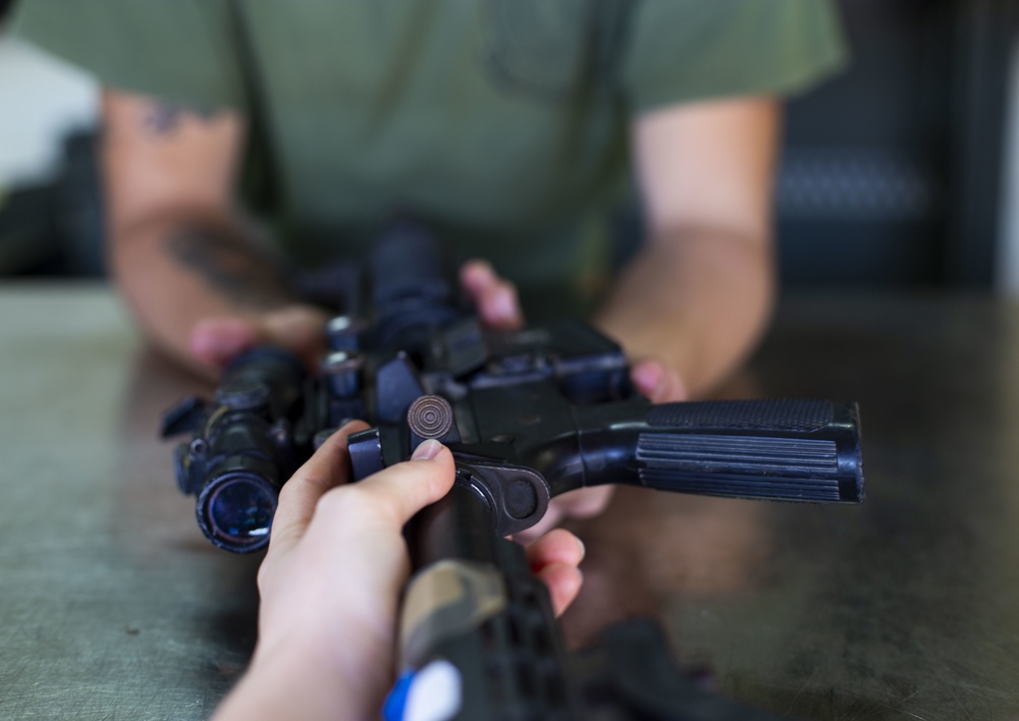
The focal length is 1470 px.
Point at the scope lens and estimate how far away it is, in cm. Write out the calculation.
Location: (242, 512)
Edge pixels: (242, 547), (243, 478)
Apparent span = √((243 - 242)² + (547 - 478)²) = 69 px
Physical span ≈ 2.7 cm
Depth = focal length × physical span / apparent span = 1470 × 2.7 / 69 = 57.5 cm
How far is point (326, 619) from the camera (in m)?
0.483
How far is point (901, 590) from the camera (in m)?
0.613
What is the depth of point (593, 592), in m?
0.613
